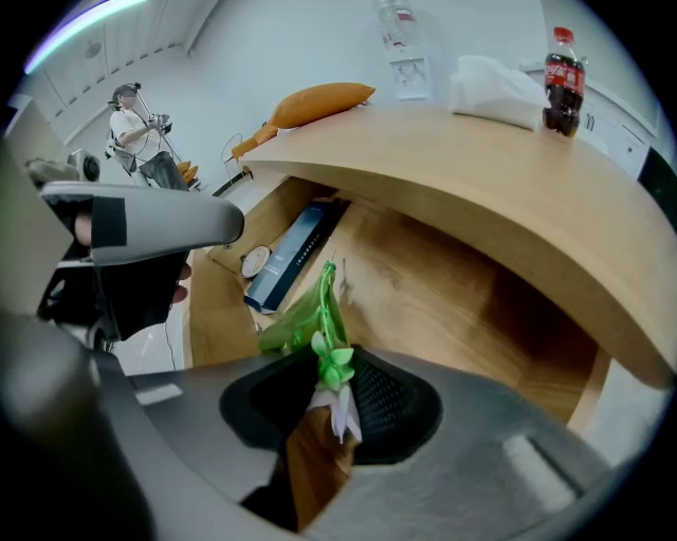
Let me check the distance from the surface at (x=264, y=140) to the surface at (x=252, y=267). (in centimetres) 204.2 centimetres
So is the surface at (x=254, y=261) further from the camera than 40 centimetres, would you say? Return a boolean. false
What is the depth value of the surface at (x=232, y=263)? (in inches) 8.6 inches
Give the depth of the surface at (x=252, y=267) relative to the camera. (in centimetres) 20.6 centimetres
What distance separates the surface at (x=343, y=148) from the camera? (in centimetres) 9.3 centimetres
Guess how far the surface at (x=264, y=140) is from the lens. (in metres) 1.460 metres
